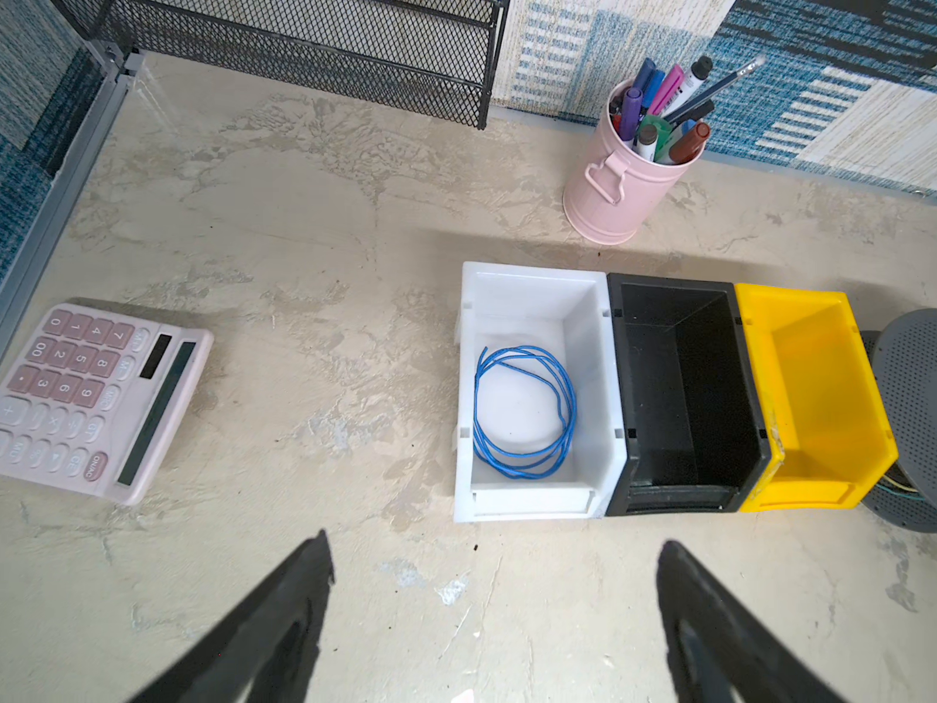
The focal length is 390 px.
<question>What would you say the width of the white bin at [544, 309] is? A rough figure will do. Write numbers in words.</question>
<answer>One hundred twenty-one millimetres.</answer>
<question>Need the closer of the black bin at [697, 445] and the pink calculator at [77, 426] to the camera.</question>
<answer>The pink calculator.</answer>
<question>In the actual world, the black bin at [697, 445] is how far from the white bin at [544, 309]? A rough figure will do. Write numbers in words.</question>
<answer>One hundred eighty-eight millimetres.</answer>
